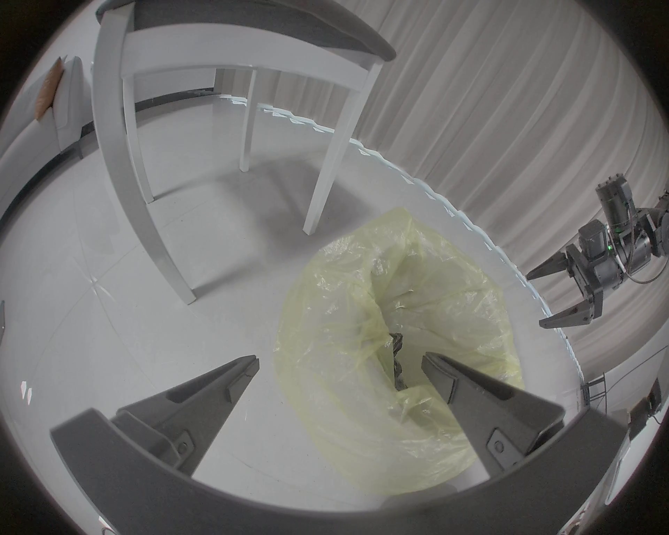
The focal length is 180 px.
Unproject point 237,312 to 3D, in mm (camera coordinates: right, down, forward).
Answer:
(-188, 83, 316)

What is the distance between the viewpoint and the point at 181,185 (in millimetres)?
432

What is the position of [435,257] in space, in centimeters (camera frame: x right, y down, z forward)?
(12.4, -1.4, 20.9)

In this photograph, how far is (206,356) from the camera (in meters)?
0.252

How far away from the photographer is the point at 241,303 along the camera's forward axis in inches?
12.91

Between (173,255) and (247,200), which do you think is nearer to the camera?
(173,255)

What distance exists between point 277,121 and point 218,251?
1241mm

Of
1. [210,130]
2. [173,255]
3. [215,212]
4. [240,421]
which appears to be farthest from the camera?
[210,130]

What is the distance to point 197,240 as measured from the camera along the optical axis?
0.363m

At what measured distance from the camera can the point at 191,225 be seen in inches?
14.85

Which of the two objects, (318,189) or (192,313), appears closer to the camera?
(192,313)

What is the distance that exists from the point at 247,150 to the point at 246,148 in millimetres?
11

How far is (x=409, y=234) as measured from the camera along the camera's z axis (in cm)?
18.9

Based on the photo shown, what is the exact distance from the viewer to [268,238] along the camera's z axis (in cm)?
44.0

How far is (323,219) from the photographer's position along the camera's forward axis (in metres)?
0.554

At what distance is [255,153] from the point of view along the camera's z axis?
665 mm

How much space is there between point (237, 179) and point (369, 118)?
40.70 inches

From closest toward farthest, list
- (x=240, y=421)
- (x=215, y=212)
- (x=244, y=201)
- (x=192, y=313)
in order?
(x=240, y=421) → (x=192, y=313) → (x=215, y=212) → (x=244, y=201)

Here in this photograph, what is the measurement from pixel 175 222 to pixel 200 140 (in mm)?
594

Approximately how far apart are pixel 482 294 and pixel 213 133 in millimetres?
1203

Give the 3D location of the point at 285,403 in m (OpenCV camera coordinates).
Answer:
(-0.087, 0.232, 0.262)

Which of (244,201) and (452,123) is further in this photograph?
(452,123)

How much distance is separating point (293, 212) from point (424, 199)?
34.59 inches
